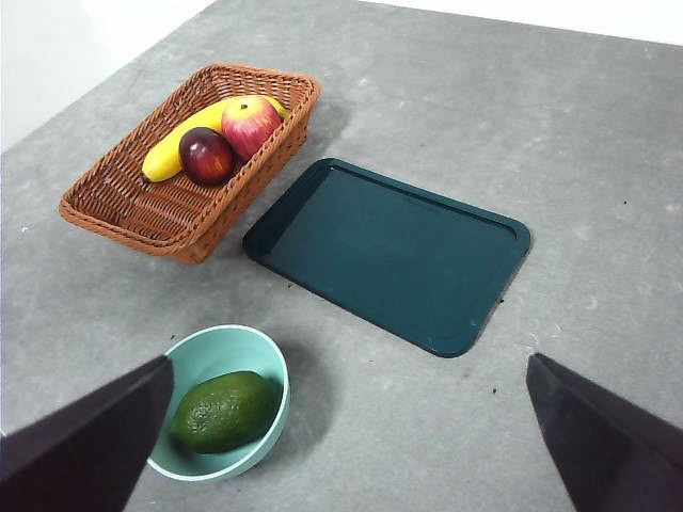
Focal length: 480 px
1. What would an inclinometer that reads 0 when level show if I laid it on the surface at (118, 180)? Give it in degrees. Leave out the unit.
68
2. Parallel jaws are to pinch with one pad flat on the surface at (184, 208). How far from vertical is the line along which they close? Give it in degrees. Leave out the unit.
1
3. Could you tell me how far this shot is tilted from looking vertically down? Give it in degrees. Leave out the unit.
39
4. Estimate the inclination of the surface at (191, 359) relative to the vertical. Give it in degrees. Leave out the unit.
21
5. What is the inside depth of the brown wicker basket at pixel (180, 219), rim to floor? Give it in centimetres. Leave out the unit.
5
